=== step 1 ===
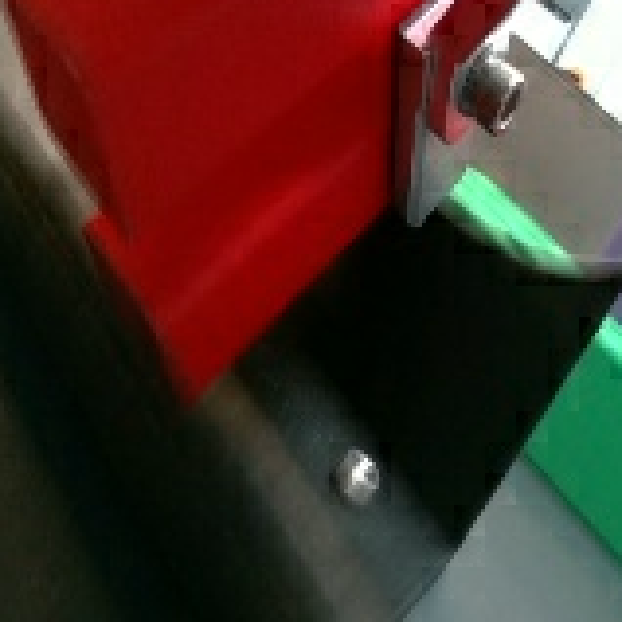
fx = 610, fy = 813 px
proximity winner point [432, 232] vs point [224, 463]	point [224, 463]
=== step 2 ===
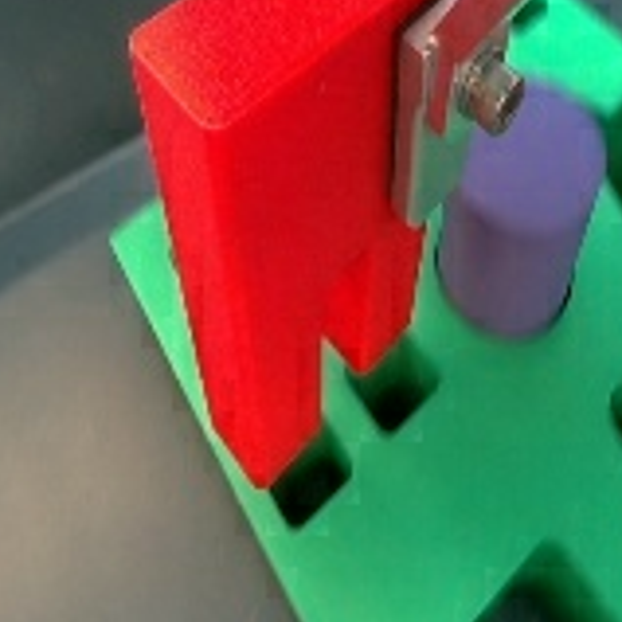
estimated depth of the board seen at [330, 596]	19.3 cm
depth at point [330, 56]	10.3 cm
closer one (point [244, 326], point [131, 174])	point [244, 326]
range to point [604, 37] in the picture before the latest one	196.7 cm
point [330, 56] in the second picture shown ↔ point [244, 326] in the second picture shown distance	4.7 cm
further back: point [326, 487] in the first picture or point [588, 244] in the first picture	point [588, 244] in the first picture
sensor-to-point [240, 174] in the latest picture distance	10.4 cm
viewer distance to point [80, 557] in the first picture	9.9 cm
